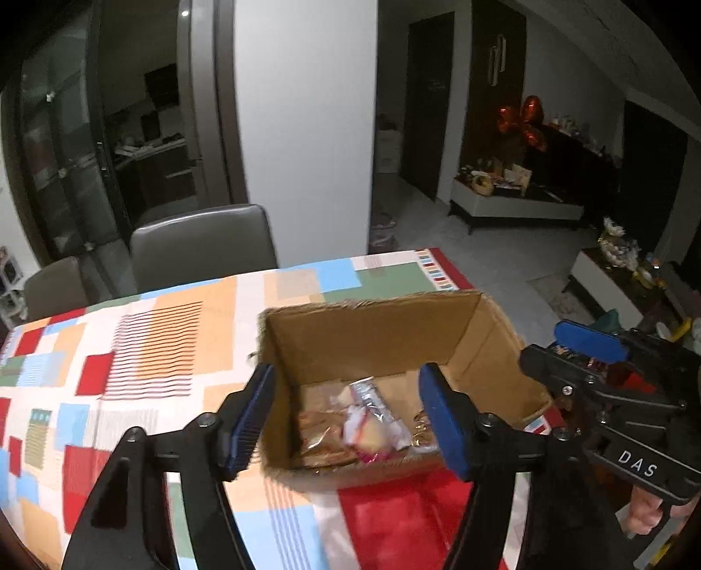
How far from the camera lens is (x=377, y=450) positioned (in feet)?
0.86

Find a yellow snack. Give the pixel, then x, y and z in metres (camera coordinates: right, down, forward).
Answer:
[373, 428], at (0.029, 0.148, 0.282)

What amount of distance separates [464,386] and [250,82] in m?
1.23

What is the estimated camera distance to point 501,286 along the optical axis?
164.9 centimetres

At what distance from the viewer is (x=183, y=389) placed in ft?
1.09

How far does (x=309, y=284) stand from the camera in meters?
0.51

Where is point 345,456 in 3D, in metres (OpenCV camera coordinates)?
(-0.002, 0.175, 0.262)

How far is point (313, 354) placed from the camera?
0.29 metres

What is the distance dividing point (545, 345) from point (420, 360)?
1.44 meters

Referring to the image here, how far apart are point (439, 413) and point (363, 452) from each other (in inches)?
8.68

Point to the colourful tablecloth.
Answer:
(145, 350)

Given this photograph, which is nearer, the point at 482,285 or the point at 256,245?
the point at 256,245

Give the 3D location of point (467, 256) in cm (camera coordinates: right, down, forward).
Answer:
(91.3, -31.8, 189.6)

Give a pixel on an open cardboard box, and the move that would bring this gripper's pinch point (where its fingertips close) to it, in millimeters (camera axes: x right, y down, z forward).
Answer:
[373, 324], offset (27, -8, 143)

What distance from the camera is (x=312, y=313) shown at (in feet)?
0.82

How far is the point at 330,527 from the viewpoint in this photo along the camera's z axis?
216 millimetres

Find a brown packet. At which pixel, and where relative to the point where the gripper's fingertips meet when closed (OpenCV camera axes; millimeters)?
(319, 425), offset (-31, 111, 153)

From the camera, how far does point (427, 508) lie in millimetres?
228

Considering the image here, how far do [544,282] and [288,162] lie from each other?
1987 millimetres

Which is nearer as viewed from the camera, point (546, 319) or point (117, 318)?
point (117, 318)

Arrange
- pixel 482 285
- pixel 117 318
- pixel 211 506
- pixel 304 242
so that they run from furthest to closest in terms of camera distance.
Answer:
pixel 482 285 → pixel 304 242 → pixel 117 318 → pixel 211 506
